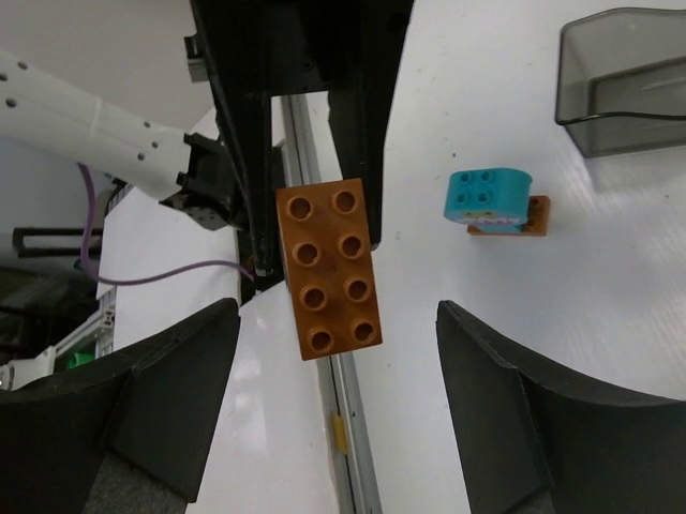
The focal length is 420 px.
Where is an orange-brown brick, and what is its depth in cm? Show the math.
Pixel: (323, 216)
Edge pixels: (318, 184), (339, 352)
Size in pixels = √((339 − 318)² + (352 − 184)²) = 169 px
True size ≈ 6.1 cm
Depth = focal length × true size ÷ size in pixels = 420 × 6.1 ÷ 169 = 15.2 cm
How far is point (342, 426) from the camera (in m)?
0.409
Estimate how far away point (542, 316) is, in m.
0.315
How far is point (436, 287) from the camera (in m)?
0.379
